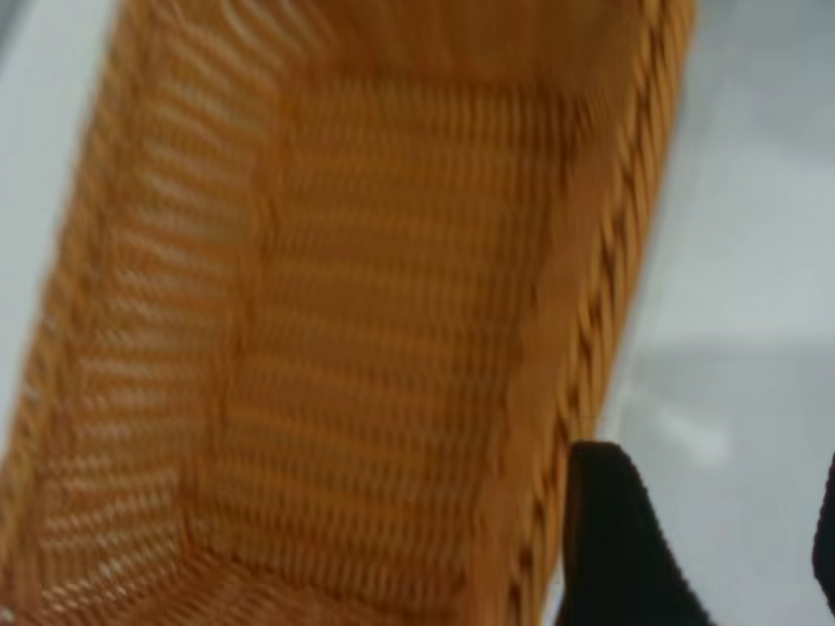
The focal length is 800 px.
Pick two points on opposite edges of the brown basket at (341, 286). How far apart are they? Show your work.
Real size ≈ 18.1 cm
Opposite edges: (43, 312), (624, 312)
Size in the image = 624 - 43 = 581 px
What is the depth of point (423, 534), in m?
0.301
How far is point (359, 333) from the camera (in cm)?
31.5
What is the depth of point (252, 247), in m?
0.331
